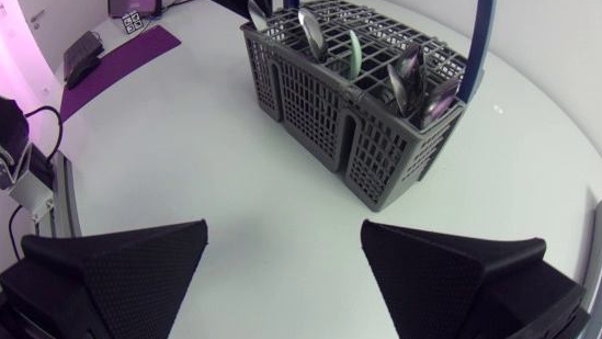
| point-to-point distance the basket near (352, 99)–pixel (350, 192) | 111 mm. |
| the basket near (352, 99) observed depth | 169 mm. |
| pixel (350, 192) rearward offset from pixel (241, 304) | 61 mm. |
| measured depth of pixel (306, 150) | 283 mm. |
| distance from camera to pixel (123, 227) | 228 mm. |
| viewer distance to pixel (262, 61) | 245 mm. |
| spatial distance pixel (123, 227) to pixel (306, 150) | 234 mm. |
